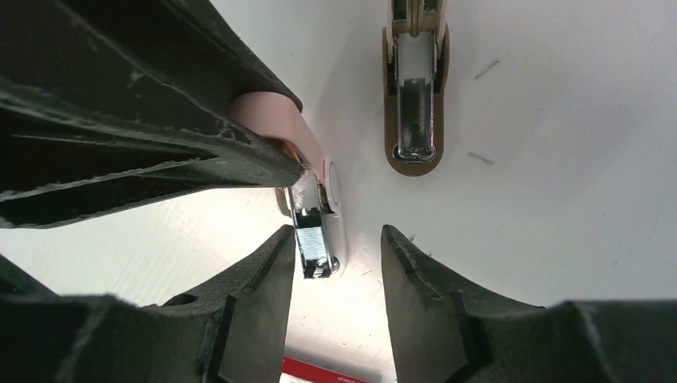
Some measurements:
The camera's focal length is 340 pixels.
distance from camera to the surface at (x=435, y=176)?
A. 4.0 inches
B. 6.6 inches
B. 6.6 inches
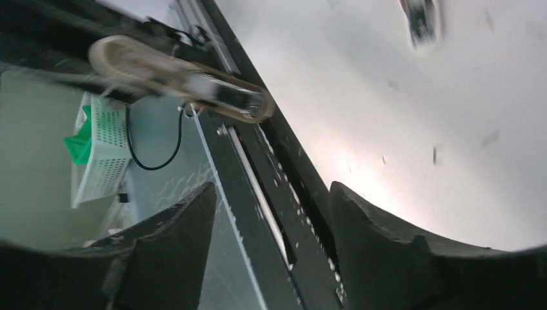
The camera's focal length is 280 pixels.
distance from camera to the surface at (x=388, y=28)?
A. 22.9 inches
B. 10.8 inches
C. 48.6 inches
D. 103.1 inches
B. 10.8 inches
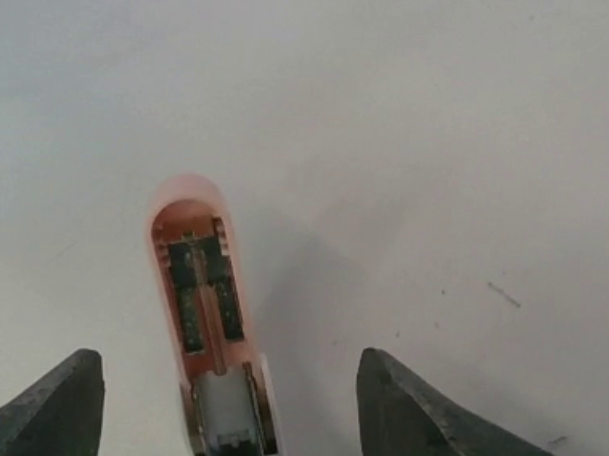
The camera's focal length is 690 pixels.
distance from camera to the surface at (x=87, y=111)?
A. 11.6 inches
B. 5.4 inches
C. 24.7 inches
A. 11.6 inches
